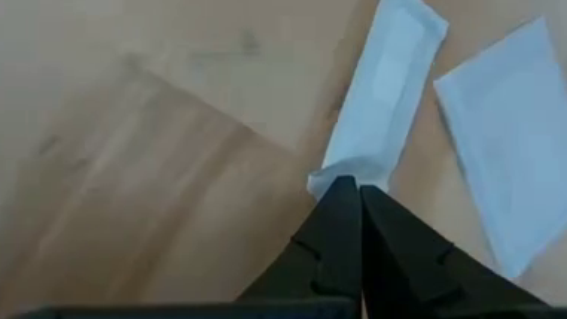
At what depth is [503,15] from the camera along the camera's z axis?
154 mm

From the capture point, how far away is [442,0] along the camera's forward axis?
0.461 ft

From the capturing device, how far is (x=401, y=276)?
0.071m

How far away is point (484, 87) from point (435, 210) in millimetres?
44

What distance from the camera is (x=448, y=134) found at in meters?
0.142

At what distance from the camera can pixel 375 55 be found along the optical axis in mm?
128

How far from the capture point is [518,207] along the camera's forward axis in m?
0.158

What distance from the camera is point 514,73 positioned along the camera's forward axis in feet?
0.515

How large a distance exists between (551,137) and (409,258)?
0.125m

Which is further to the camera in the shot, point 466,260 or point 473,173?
point 473,173

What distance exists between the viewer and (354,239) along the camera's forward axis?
0.258ft

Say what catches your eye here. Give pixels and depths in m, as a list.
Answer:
- narrow white strip packet [381,94]: 0.129 m
- wider white packet [515,163]: 0.157 m

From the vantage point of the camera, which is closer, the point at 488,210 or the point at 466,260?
the point at 466,260

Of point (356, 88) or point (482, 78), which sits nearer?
point (356, 88)

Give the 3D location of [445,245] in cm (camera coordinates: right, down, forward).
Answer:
(2.6, 1.3, 7.5)

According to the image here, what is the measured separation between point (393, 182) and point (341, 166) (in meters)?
0.019

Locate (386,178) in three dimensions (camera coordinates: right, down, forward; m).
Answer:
(0.028, 0.005, 0.131)
